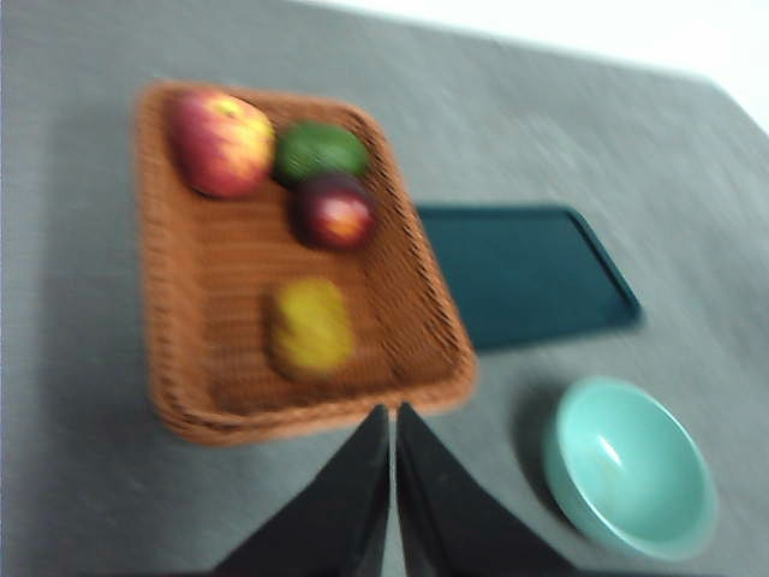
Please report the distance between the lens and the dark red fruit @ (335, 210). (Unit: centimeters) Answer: approximately 40.4 centimeters
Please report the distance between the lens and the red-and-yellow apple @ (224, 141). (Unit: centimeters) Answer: approximately 39.0 centimeters
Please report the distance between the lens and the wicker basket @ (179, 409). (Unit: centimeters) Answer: approximately 28.0 centimeters
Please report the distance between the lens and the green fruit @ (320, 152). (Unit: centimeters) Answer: approximately 43.8 centimeters
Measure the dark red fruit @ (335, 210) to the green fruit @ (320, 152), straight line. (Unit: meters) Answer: approximately 0.064 meters
